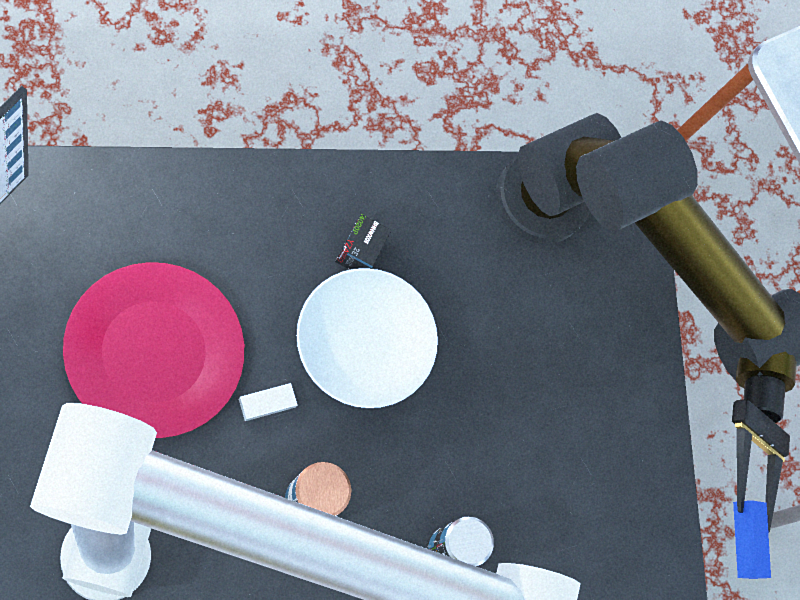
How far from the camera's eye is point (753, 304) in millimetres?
2299

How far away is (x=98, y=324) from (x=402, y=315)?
0.42 meters

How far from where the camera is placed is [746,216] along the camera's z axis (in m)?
3.25

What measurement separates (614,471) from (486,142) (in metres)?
0.98

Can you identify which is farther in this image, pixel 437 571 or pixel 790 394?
pixel 790 394

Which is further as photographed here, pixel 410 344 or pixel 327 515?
pixel 410 344

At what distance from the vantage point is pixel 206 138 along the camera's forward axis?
3.06 m

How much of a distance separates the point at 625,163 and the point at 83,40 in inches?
52.39

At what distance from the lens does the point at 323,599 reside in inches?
88.65

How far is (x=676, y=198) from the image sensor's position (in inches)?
84.45

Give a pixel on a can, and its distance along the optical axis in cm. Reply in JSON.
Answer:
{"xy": [321, 488], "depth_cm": 217.7}

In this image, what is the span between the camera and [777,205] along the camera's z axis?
3273 mm

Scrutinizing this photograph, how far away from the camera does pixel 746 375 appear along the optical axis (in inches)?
93.02

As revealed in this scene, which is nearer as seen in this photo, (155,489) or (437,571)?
(155,489)

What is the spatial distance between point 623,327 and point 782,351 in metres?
0.23

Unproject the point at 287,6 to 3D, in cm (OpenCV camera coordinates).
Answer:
(-21.4, -55.8, 316.2)

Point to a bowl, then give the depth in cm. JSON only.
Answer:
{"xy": [367, 338], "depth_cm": 235.0}

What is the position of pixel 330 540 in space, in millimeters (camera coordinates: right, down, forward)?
(-66, 229, 1585)

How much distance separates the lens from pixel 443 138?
3.16m
